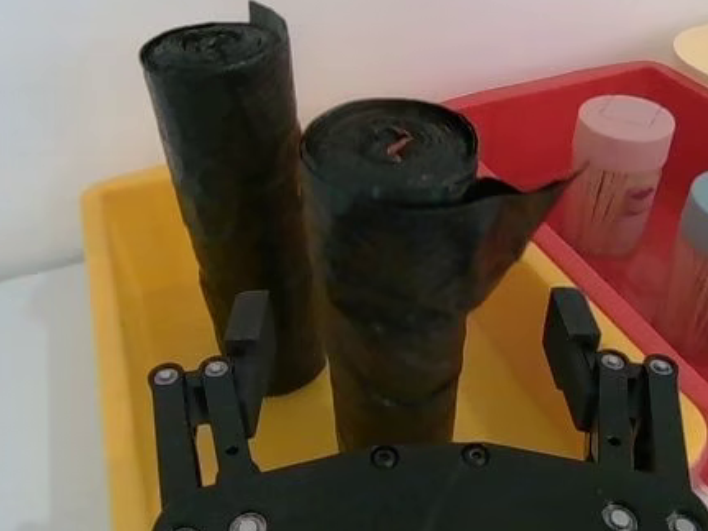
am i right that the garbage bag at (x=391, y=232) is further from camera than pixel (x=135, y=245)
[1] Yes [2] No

2

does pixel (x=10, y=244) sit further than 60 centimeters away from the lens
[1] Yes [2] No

2

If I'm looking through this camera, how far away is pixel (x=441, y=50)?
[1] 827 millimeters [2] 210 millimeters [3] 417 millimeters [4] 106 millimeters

3

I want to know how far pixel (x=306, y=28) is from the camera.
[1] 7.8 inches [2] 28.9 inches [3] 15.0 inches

3

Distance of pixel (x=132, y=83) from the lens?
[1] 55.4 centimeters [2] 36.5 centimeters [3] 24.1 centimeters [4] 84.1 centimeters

2

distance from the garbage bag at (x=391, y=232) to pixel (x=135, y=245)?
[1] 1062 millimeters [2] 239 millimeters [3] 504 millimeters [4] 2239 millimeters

2

